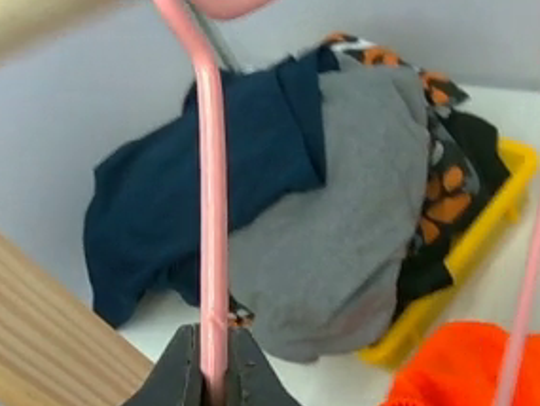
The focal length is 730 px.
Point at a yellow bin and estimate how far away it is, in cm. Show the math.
Pixel: (503, 211)
Edges: (384, 367), (531, 148)
Size in the image = √((531 − 384)² + (367 − 148)²) = 264 px
Actual size ≈ 23.8 cm
Depth = focal length × actual size ÷ size in the image = 730 × 23.8 ÷ 264 = 65.8 cm
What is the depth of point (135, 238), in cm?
72.9
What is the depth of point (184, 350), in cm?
12.4
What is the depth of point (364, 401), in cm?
72.3
